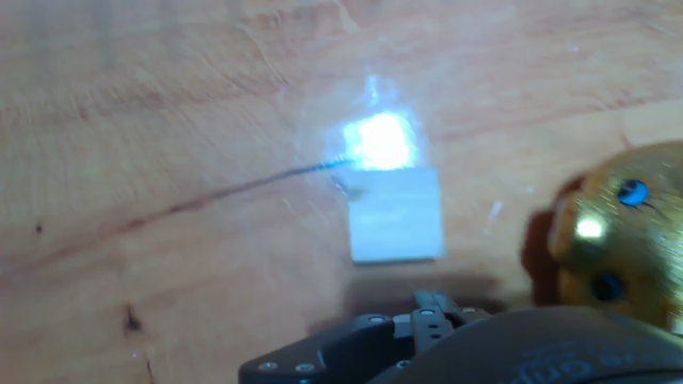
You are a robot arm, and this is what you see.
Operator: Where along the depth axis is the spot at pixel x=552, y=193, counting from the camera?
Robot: 29.9 centimetres.
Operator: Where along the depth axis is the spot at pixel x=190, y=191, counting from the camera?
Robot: 30.4 centimetres.
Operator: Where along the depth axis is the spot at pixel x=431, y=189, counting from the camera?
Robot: 30.1 centimetres.
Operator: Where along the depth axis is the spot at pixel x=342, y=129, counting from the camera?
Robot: 30.4 centimetres.
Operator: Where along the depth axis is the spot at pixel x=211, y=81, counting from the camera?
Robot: 30.7 centimetres.
